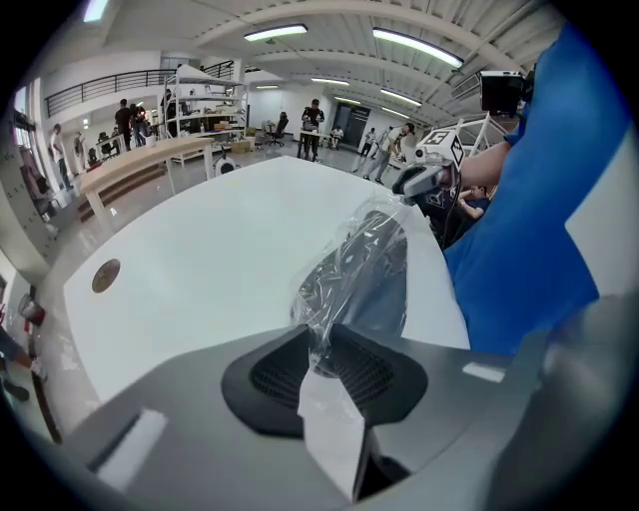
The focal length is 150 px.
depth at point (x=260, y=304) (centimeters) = 15.7
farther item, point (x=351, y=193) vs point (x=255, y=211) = point (x=351, y=193)
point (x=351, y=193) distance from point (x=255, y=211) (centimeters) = 31.1
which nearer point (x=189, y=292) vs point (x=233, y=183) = point (x=189, y=292)
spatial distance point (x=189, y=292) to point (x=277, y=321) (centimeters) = 11.1
